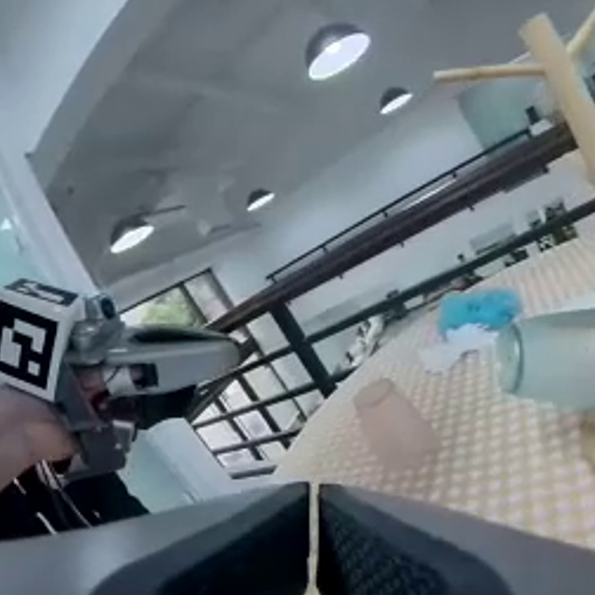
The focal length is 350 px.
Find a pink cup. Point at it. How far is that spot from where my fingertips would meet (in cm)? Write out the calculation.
Where the fingertips would meet: at (297, 480), depth ≈ 10.7 cm
Pink cup: at (395, 426), depth ≈ 41.2 cm
Forward = object depth - fingertip depth = 41.2 - 10.7 = 30.5 cm
Right of the fingertips ≈ 9.9 cm
Down from the fingertips ≈ 8.3 cm
Total distance = sqrt(forward^2 + right^2 + down^2) = sqrt(30.5^2 + 9.9^2 + 8.3^2) = 33.1 cm
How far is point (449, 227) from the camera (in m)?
5.784
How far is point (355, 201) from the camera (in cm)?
629.1
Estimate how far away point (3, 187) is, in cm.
119.1
